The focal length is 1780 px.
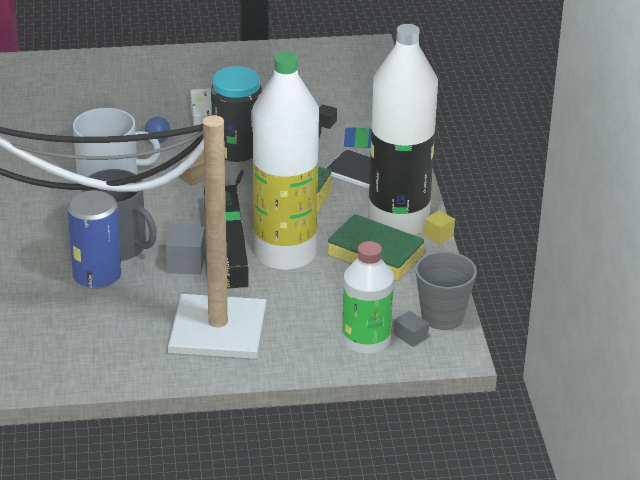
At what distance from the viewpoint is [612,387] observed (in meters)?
2.851

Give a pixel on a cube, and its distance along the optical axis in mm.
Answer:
(185, 250), 2426 mm

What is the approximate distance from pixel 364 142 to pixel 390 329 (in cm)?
48.0

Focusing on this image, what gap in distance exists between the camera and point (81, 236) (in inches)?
93.17

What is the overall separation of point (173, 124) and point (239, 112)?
0.580 ft

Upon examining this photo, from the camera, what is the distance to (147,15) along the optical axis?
183.28 inches

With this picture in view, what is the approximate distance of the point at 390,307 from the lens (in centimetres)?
229.7

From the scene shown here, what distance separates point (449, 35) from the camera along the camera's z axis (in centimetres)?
459.4

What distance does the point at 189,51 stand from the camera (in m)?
2.938

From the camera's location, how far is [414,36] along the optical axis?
7.779 ft

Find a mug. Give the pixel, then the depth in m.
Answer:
(108, 126), 2.654 m

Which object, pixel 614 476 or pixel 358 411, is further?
pixel 358 411

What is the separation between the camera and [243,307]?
2368mm

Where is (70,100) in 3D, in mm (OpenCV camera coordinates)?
(-393, -220, 2809)

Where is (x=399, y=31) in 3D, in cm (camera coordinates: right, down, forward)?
(10.6, -27.8, 237.4)

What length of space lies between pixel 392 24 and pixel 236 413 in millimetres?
1557

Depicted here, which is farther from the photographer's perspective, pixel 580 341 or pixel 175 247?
pixel 580 341

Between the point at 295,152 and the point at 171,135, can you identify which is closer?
the point at 171,135

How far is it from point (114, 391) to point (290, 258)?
13.40 inches
